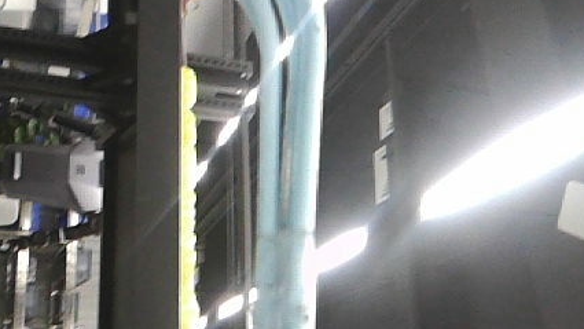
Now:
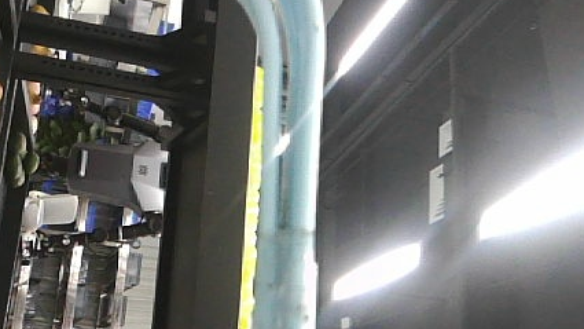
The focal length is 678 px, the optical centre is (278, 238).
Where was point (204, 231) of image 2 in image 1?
[138, 237]
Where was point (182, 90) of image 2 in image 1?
[110, 90]
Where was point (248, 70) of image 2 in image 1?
[173, 71]
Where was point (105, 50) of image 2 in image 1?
[26, 53]
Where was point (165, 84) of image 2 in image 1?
[93, 86]
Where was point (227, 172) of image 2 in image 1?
[158, 176]
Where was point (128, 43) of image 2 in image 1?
[51, 45]
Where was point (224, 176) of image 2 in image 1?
[156, 180]
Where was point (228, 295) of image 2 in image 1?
[166, 299]
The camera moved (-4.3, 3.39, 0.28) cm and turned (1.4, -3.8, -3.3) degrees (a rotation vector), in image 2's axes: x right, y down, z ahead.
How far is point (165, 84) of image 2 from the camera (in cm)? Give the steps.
In image 1: (93, 86)
Lens distortion: small
Corrected for the turn = (93, 86) rotated by (-1.4, 3.8, 3.3) degrees = (150, 97)
Parallax in x = 150 - 165 = -15 px
Pixels from centre = 150 - 278 = -128 px
Depth = (focal length · move right - pixels from centre · move ahead) / parallax = (678 · (-4.3) - (-128) · 0.28) / (-15) = (-2915.4 - (-35.84)) / (-15) = -2879.56 / (-15) = 192.0 cm
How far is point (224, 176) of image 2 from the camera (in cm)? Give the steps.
In image 1: (156, 180)
Lens distortion: small
Corrected for the turn = (156, 180) rotated by (-1.4, 3.8, 3.3) degrees = (205, 192)
Parallax in x = 205 - 224 = -19 px
Pixels from centre = 205 - 278 = -73 px
Depth = (focal length · move right - pixels from centre · move ahead) / parallax = (678 · (-4.3) - (-73) · 0.28) / (-19) = (-2915.4 - (-20.44)) / (-19) = -2894.96 / (-19) = 152.4 cm
